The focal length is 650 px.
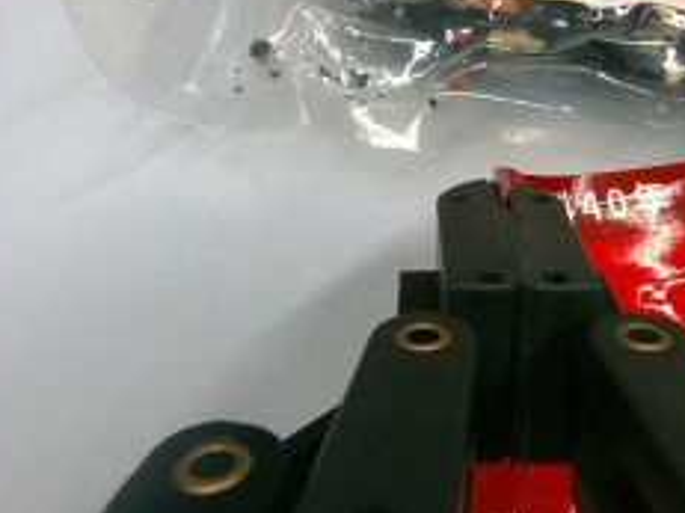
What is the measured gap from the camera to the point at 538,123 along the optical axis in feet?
0.436

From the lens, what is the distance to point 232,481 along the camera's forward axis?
59mm

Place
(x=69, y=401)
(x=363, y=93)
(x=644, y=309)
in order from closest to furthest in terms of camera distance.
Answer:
(x=644, y=309), (x=69, y=401), (x=363, y=93)

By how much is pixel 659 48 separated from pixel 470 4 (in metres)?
0.044

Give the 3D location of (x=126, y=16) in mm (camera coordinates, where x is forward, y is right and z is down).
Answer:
(147, -45, -51)

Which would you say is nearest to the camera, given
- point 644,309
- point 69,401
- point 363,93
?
point 644,309

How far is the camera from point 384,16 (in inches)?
5.66

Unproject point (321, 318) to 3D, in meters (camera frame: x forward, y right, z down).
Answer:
(0.124, -0.003, 0.012)

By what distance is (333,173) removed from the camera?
13.9 centimetres

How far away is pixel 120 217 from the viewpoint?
135 millimetres

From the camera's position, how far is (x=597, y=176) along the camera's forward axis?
101 millimetres

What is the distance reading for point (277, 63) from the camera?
0.468 feet

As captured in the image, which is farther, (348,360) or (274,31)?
(274,31)

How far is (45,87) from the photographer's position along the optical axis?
152 millimetres

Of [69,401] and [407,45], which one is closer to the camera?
[69,401]

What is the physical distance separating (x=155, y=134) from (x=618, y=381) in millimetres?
113

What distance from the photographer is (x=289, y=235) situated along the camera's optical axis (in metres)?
0.133

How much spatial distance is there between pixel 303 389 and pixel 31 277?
0.055 meters

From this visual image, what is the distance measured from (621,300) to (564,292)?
0.079 ft

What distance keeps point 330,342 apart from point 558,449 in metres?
0.051

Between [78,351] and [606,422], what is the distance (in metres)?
0.092

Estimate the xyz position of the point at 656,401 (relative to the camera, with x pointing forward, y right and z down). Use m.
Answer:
(0.059, 0.031, 0.014)

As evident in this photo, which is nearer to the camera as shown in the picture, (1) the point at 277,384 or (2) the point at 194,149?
(1) the point at 277,384
